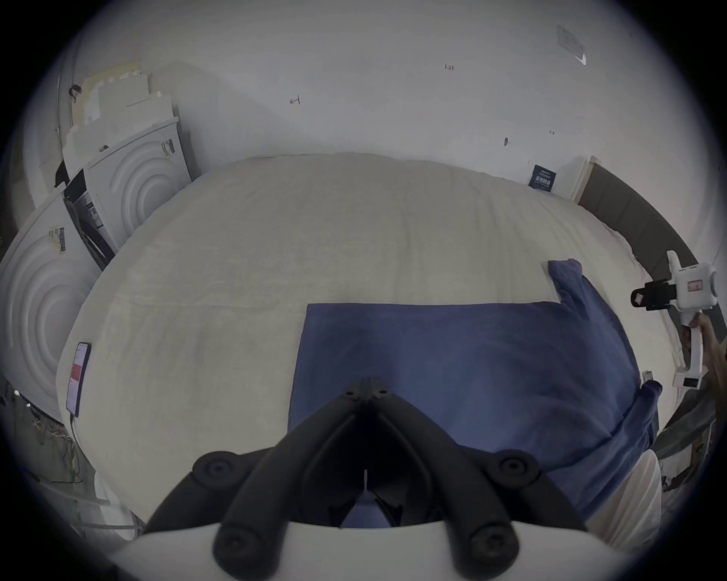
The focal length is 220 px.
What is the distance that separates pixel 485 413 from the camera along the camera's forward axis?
0.18 m

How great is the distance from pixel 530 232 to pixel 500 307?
0.33 meters

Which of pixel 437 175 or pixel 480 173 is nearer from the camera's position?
pixel 437 175

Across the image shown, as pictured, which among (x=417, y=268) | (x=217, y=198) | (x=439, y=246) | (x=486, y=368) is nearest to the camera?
(x=486, y=368)

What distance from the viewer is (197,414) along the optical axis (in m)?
0.17

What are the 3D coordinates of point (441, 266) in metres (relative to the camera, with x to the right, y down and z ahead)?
(0.123, -0.040, 0.326)

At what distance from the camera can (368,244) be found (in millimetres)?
354

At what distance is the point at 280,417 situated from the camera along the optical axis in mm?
182

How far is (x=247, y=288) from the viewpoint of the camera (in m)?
0.29

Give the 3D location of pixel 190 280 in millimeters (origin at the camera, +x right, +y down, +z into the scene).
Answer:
(-296, -18, 292)

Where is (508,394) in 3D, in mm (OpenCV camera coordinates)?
(166, 119, 193)

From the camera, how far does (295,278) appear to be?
30.0cm

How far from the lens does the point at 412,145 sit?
804 millimetres

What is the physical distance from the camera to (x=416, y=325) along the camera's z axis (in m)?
0.25

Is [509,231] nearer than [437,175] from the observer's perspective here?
Yes

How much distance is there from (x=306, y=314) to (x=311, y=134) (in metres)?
0.91

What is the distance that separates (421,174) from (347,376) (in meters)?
0.67

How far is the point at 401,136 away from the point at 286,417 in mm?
1031

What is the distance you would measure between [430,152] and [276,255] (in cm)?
87.3

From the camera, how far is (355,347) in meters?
0.23

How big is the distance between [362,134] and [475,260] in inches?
31.30

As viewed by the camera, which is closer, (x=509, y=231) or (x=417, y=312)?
(x=417, y=312)

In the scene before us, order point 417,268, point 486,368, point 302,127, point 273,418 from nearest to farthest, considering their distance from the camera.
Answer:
point 273,418 → point 486,368 → point 417,268 → point 302,127
